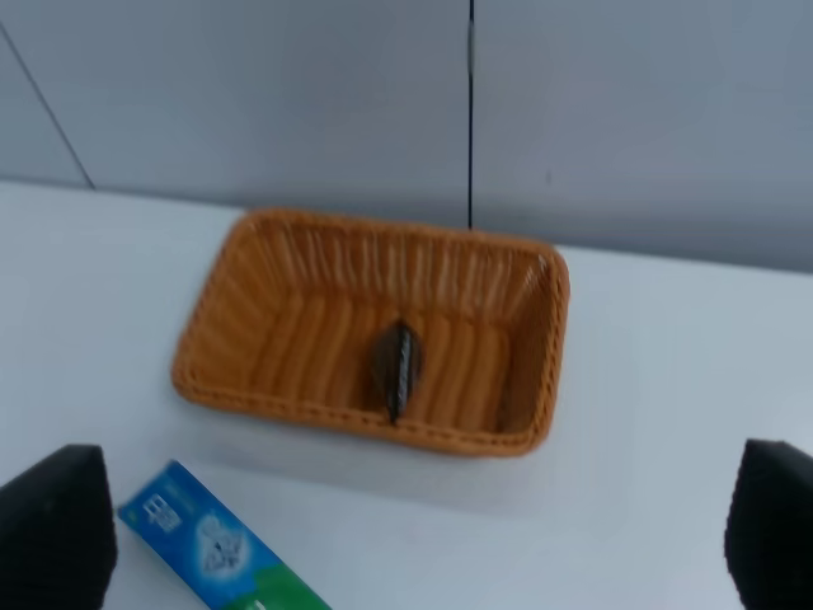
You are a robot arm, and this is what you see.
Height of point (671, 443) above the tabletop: 0.000 meters
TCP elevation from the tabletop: 0.479 meters
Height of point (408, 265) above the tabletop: 0.065 meters
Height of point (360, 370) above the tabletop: 0.018 meters
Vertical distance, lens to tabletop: 0.595 meters
